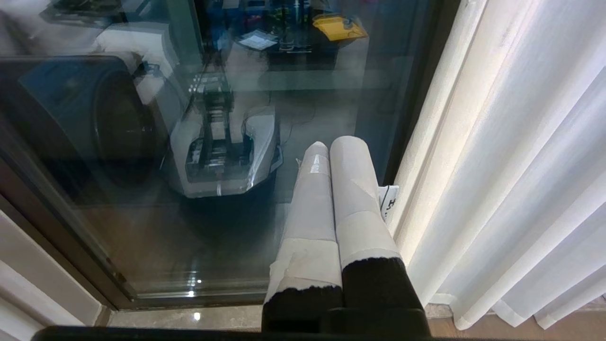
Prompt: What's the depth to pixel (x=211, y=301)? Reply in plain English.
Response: Pixel (x=211, y=301) has a depth from the camera of 1.146 m.

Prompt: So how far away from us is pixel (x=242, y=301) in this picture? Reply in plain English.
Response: From the viewpoint of this photo, pixel (x=242, y=301) is 1.155 m away.

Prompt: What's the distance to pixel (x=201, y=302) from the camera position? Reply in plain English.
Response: Seen from the camera, pixel (x=201, y=302) lies at a depth of 1.144 m.

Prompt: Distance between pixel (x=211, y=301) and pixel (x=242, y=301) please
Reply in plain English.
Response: The distance of pixel (x=211, y=301) from pixel (x=242, y=301) is about 0.114 m.

